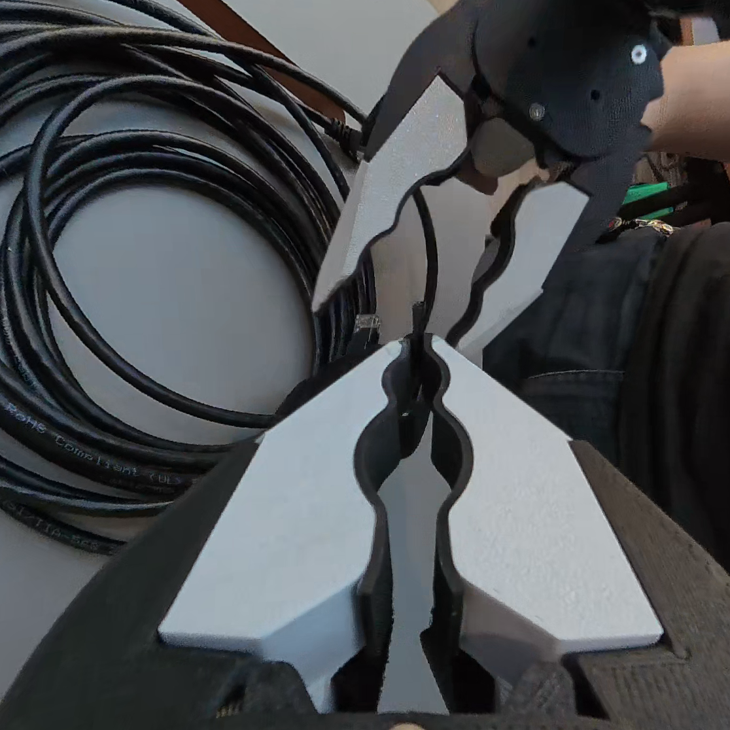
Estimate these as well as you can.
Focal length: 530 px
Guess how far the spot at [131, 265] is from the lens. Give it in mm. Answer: approx. 224 millimeters
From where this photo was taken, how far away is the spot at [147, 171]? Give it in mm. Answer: approx. 229 millimeters
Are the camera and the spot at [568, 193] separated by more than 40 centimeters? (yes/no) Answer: no
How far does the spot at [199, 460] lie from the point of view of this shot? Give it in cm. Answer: approx. 20.1 centimeters
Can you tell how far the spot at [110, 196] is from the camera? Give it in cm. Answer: approx. 22.4 centimeters
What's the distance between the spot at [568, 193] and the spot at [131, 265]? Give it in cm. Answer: approx. 17.8 centimeters
